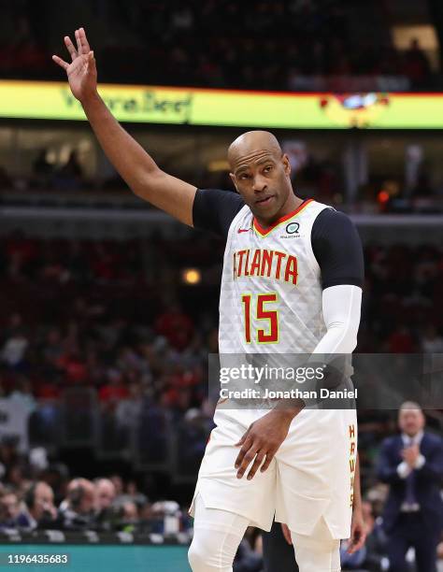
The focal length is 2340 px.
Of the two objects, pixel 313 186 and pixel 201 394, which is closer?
pixel 201 394

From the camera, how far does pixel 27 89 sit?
151 feet

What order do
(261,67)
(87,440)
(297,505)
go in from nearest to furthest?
(297,505) → (87,440) → (261,67)

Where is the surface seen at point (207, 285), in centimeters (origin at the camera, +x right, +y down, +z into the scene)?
(-31, -1, 4947)

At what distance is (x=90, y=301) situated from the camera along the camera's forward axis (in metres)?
43.5

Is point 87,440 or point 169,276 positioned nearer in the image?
point 87,440

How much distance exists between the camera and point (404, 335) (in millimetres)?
41000

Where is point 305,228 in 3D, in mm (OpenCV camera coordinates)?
(306, -210, 8570)

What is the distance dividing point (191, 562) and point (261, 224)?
1314 millimetres

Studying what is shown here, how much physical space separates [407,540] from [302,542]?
31.6 feet

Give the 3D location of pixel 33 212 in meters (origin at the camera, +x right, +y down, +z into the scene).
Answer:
(-3.87, -1.51, 48.19)

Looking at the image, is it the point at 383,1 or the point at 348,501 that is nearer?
the point at 348,501

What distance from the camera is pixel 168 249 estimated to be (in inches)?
1953

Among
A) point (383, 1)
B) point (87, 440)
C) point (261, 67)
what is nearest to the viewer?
point (87, 440)

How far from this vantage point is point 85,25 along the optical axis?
53.3 metres

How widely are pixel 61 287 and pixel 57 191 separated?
5.81 metres

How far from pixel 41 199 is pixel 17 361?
528 inches

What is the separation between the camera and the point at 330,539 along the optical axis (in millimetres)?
8437

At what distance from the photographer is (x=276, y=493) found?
28.1 feet

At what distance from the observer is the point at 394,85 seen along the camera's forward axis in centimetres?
4884

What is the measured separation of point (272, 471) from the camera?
8508mm

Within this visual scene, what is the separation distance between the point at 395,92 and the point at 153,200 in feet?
131

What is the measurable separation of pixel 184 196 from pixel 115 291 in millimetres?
35247
